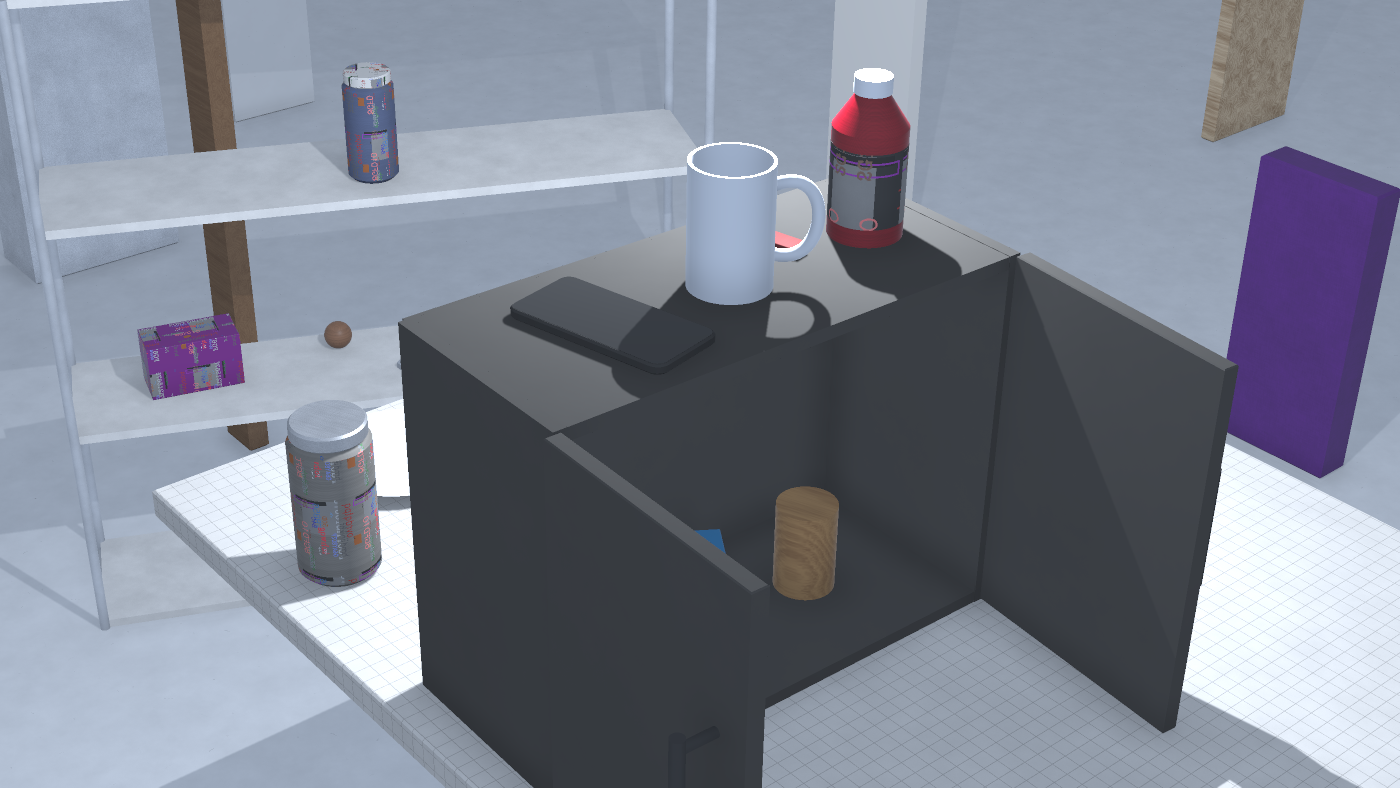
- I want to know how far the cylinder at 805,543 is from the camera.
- I'd estimate 5.4 ft.
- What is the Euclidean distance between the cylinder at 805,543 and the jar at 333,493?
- Looks like 1.3 ft.
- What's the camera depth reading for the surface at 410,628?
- That's 5.4 ft.
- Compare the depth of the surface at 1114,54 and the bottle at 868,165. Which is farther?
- My answer is the surface at 1114,54.
